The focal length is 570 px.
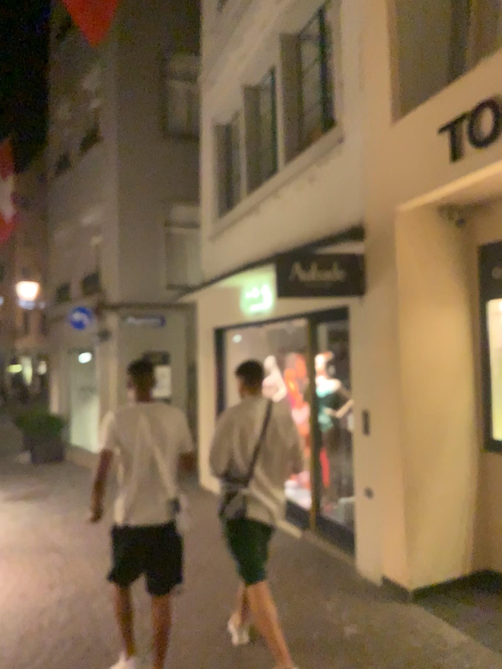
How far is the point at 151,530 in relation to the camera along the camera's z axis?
3.14 m

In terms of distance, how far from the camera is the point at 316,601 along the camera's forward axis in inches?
163

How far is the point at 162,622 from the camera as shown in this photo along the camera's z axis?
3.17 meters

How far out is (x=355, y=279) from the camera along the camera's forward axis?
15.3 ft

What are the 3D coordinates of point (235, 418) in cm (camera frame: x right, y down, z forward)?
(-8, 52, 329)

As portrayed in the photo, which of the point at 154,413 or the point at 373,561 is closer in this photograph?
the point at 154,413

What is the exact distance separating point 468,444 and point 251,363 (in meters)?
2.02

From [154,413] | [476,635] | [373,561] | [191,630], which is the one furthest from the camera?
[373,561]

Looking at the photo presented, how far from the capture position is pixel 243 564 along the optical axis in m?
3.20

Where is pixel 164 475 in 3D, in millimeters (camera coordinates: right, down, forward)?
(-470, 819, 3154)

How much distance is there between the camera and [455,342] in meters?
4.41

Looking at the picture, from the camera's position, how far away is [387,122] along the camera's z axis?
14.1 feet

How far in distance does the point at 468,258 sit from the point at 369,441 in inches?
65.4

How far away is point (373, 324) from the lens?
4.57 m

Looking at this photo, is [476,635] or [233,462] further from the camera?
[476,635]

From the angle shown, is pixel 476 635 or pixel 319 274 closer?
pixel 476 635

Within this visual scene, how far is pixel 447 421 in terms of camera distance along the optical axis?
14.3 ft

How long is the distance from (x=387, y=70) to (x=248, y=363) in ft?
8.30

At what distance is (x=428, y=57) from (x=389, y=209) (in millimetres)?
1228

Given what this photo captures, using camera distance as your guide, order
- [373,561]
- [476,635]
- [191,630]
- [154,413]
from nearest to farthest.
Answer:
[154,413], [476,635], [191,630], [373,561]

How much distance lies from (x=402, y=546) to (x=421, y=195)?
2.54 m

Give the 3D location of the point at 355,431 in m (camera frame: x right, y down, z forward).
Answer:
(0.90, 0.88, 4.85)

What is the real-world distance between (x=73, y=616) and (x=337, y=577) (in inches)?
80.2
